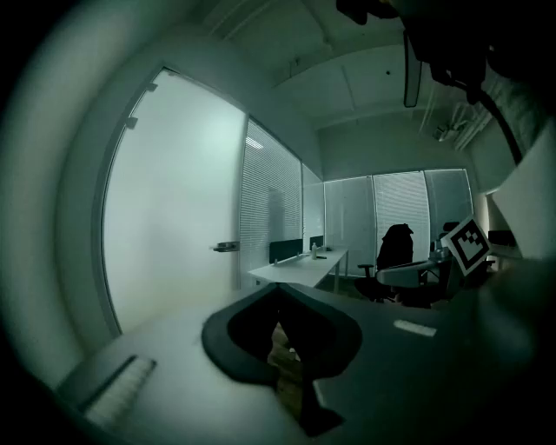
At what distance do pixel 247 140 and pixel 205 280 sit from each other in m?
1.285

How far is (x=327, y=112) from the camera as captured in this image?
240.7 centimetres

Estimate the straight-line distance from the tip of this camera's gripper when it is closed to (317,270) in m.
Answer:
1.166

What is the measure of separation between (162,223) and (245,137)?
3.362 feet

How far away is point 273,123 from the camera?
1.494 metres

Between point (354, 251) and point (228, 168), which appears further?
point (354, 251)

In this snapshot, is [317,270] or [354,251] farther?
[354,251]

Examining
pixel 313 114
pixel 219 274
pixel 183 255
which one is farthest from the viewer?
pixel 313 114

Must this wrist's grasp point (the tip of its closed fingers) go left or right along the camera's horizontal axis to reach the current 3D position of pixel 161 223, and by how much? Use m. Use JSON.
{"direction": "left", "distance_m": 0.684}

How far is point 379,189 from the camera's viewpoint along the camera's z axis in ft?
7.801

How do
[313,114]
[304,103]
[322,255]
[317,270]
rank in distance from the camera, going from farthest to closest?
[313,114]
[304,103]
[322,255]
[317,270]

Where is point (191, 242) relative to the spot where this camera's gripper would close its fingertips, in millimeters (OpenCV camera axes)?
(-573, 108, 653)

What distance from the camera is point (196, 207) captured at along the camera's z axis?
0.799m

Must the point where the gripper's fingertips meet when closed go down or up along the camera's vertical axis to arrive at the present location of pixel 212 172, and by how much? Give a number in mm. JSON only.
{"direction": "up", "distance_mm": 395}

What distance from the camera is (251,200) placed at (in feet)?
3.989

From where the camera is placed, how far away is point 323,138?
119.53 inches

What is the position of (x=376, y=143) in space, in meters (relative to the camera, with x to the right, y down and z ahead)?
(2.259, -1.707, 2.329)

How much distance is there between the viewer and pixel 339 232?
2836 millimetres

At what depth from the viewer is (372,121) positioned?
2.332m

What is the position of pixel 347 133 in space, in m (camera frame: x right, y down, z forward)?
(1.726, -2.119, 2.697)

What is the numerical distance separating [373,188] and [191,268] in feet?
10.877

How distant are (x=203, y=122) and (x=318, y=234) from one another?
254.8 cm

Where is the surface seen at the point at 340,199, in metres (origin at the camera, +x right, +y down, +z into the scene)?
(1.475, -0.444, 2.856)

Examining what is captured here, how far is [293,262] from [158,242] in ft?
4.252

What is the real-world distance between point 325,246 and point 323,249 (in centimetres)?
45.2

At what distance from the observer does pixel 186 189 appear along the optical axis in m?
0.737

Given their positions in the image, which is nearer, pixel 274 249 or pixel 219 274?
pixel 219 274
